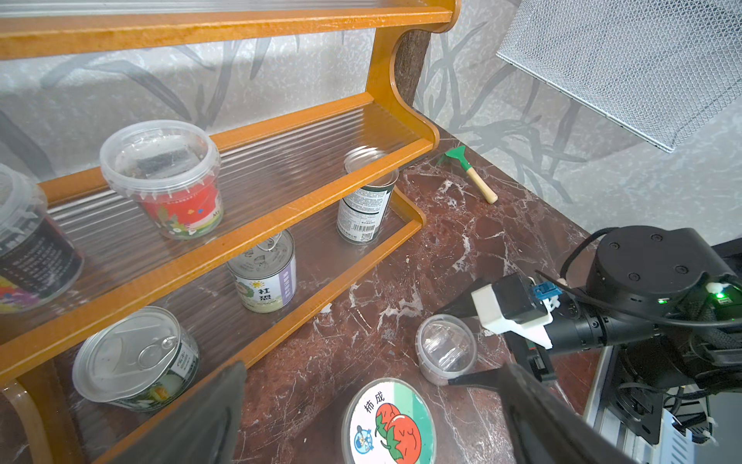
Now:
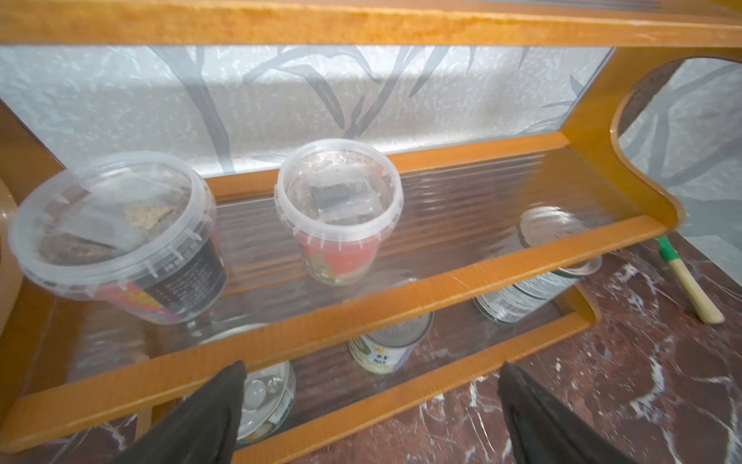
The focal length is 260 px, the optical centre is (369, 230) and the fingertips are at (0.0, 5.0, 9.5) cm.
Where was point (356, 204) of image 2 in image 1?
[179, 164]
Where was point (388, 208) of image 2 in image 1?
[203, 160]
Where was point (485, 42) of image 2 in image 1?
[212, 40]
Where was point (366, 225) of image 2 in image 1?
[186, 174]
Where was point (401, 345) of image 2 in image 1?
[274, 273]
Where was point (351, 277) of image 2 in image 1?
[204, 226]
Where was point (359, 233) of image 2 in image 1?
[182, 181]
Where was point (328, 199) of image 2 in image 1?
[153, 166]
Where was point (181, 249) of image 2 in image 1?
[18, 225]
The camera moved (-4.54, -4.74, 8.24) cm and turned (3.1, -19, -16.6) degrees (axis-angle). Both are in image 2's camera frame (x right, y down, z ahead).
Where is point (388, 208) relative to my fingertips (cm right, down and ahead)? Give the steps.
In image 1: (203, 160)
Lens distortion: small
Without the rotation = (203, 160) rotated by (-3.1, 19, 16.6) degrees = (327, 155)
Shift in x = 327 − 388 = -61 px
Pixels from centre = 327 − 369 = -42 px
Depth = (focal length × move right − pixels from centre × move ahead) / shift = (260 × (-4.54) − (-42) × 8.24) / (-61) = (-1180.4 − (-346.08)) / (-61) = -834.32 / (-61) = 13.7 cm
Right of the camera = (x − centre x) × depth / focal length = (388 − 369) × 13.7 / 260 = 1.0 cm
Down from the camera = (y − centre y) × depth / focal length = (208 − 230) × 13.7 / 260 = -1.2 cm
Offset = (right, down, depth) − fingertips = (1.0, -1.2, 13.7) − (0.0, 5.0, 9.5) = (1.0, -6.2, 4.2) cm
Would the fingertips close on that exact spot? no
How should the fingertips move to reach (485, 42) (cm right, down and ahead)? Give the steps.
In image 1: (212, 40)
Lens distortion: small
Without the rotation = (212, 40) rotated by (-3.1, 19, 16.6) degrees = (364, 57)
Shift in x = 364 − 485 = -121 px
Pixels from centre = 364 − 369 = -5 px
Depth = (focal length × move right − pixels from centre × move ahead) / shift = (260 × (-4.54) − (-5) × 8.24) / (-121) = (-1180.4 − (-41.2)) / (-121) = -1139.2 / (-121) = 9.4 cm
Right of the camera ≈ 4.2 cm
Down from the camera ≈ -6.4 cm
Offset = (right, down, depth) − fingertips = (4.2, -6.4, 9.4) − (0.0, 5.0, 9.5) = (4.2, -11.4, -0.1) cm
Would the fingertips close on that exact spot? no
